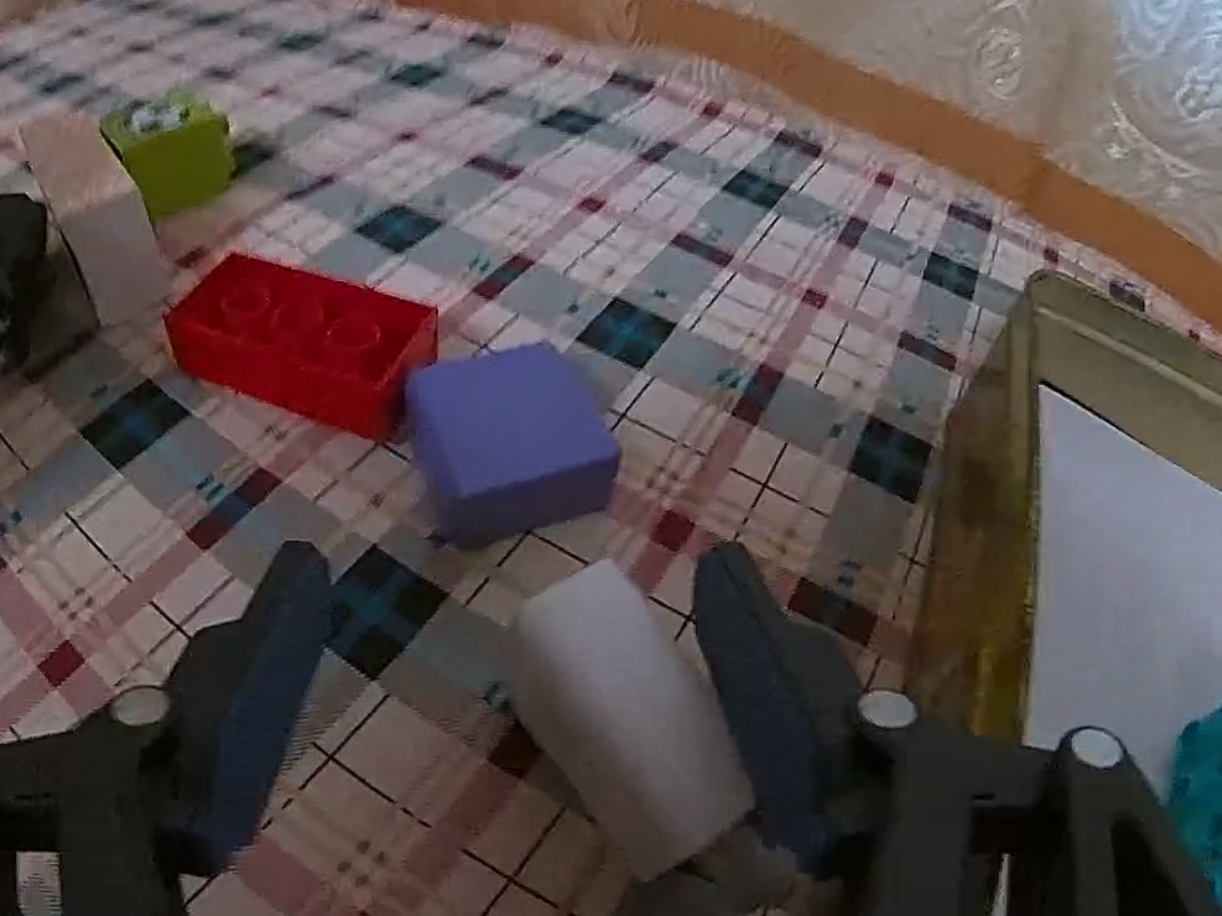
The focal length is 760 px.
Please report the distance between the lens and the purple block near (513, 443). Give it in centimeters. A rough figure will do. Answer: About 16 cm
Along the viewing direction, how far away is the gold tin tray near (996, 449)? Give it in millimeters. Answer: About 142 mm
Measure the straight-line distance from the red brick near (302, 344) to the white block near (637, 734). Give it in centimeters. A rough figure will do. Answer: About 12 cm
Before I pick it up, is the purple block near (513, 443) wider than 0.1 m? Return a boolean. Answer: False
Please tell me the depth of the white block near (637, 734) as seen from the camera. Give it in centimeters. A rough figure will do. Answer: About 10 cm
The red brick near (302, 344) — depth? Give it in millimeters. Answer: About 180 mm
